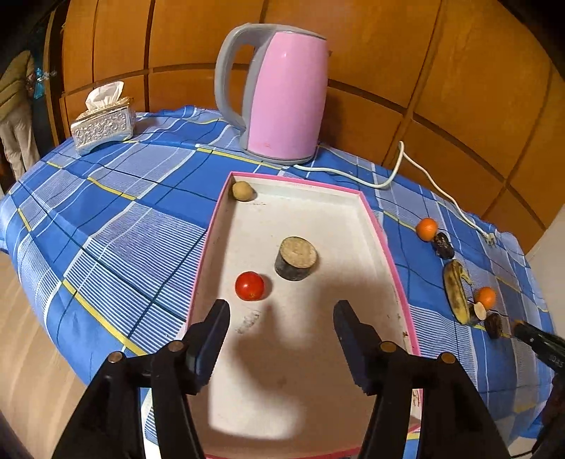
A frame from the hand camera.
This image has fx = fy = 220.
To blur out the small orange at pixel [426, 228] for privacy, which half of the image can stay sharp, right or left?
1: right 2: left
2: left

Would an on-camera flash light the small orange at pixel [426, 228] more strongly than the small red round fruit at pixel [250, 286]?
1: no 2: yes
1: no

If the small red round fruit at pixel [250, 286] had been mistakenly moved to exactly where the small orange at pixel [426, 228] is, which way would it need to go back in the image, left or right?
1: right 2: left
2: left

